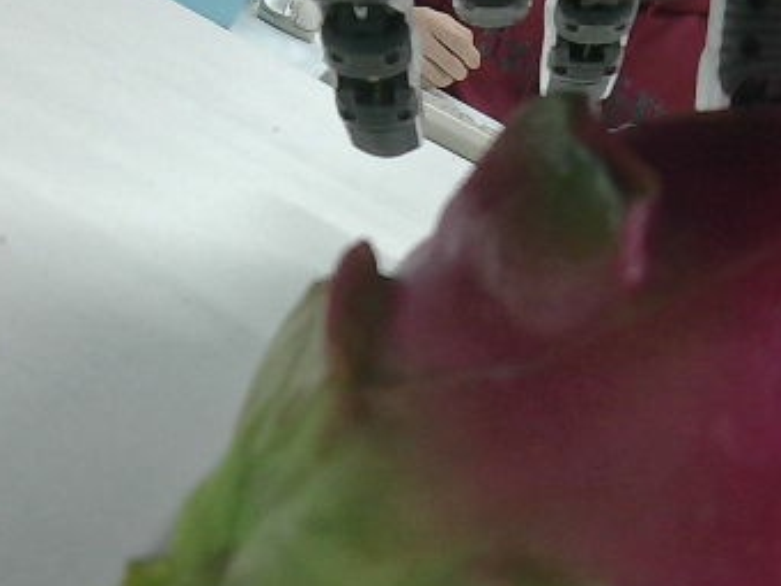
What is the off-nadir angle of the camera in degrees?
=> 70 deg
